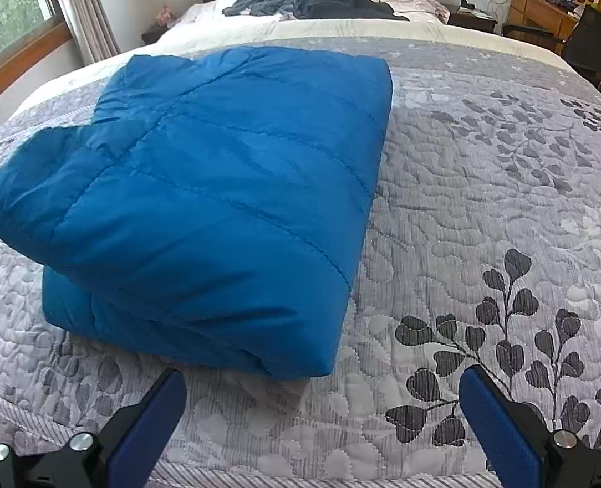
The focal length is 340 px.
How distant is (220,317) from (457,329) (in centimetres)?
15.3

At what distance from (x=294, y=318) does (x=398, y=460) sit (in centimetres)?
10.9

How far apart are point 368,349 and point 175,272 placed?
128 millimetres

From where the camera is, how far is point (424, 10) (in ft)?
5.637

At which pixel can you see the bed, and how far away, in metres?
[517,227], 0.245 metres

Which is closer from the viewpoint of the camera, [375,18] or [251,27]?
[251,27]

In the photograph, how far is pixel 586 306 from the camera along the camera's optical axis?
0.192 meters

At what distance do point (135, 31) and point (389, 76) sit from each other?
2.818 m

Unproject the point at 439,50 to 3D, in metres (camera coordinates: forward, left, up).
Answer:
(0.480, -0.230, 0.339)

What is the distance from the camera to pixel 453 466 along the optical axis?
0.151 metres

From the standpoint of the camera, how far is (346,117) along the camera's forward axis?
22.7 cm

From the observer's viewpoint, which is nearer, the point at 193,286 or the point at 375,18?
the point at 193,286

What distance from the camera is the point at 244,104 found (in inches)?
8.42

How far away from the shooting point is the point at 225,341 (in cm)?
15.1

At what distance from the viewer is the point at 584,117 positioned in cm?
34.9

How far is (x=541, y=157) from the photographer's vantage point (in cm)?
29.7

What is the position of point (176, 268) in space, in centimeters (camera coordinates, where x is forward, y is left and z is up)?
(13.7, 5.3, -1.0)

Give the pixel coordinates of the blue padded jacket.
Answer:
(212,205)

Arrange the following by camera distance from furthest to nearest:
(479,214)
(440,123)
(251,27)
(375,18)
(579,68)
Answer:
(579,68), (375,18), (251,27), (440,123), (479,214)
